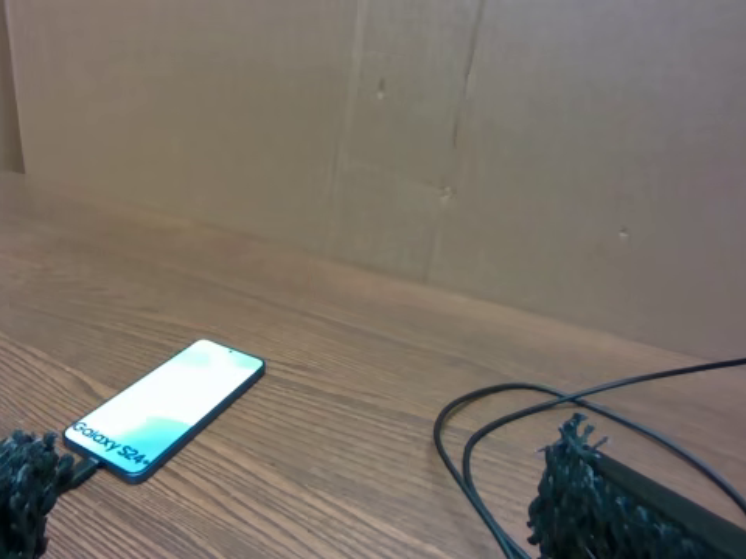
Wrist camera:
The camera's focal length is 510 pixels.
Q: The phone at (146, 421): left or right of the hand?
A: left
Q: Advance the TCP 50 centimeters along its approach direction: would it remain short of the phone at (146, 421)? (yes/no)
A: no
